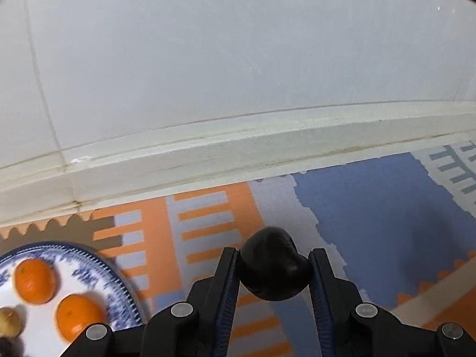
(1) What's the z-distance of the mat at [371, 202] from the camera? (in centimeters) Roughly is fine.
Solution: Roughly 30 cm
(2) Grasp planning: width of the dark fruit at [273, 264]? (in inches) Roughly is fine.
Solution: Roughly 1 in
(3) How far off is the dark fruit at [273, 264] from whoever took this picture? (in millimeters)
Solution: Roughly 105 mm
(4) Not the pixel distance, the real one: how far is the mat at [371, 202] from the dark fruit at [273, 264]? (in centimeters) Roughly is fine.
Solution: Roughly 22 cm
